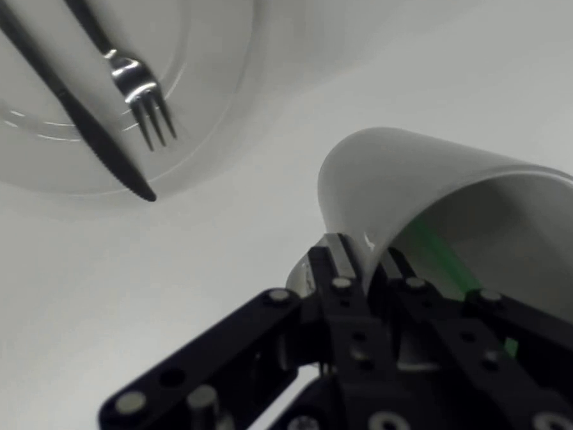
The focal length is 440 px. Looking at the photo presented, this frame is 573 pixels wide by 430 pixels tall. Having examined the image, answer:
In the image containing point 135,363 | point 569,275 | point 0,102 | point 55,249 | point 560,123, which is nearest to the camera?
point 569,275

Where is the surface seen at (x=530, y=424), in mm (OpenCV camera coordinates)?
(39, 34, 73)

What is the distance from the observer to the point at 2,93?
0.942ft

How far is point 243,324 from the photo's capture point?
0.351ft

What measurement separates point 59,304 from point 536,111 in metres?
0.412

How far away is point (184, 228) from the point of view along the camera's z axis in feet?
1.148

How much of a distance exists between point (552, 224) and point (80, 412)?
0.461 meters

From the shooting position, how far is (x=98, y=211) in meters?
0.340

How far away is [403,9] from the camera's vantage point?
0.941ft

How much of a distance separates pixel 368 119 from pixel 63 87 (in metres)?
0.209

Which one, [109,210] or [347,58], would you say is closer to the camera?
[347,58]

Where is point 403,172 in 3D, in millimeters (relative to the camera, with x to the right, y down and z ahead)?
(43, -16, 162)

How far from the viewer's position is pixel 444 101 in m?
0.315

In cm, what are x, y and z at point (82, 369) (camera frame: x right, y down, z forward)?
(-19.8, 15.0, 41.8)

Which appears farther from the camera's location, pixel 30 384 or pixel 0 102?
pixel 30 384

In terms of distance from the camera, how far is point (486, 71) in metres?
0.305

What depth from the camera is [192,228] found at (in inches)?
13.79

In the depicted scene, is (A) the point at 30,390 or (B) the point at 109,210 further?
(A) the point at 30,390

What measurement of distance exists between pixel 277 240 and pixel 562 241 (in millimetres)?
217

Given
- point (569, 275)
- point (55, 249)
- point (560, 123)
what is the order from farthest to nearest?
point (55, 249), point (560, 123), point (569, 275)

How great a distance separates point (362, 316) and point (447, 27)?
0.253 metres

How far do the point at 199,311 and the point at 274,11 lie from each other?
253mm

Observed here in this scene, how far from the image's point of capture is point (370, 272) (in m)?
0.140
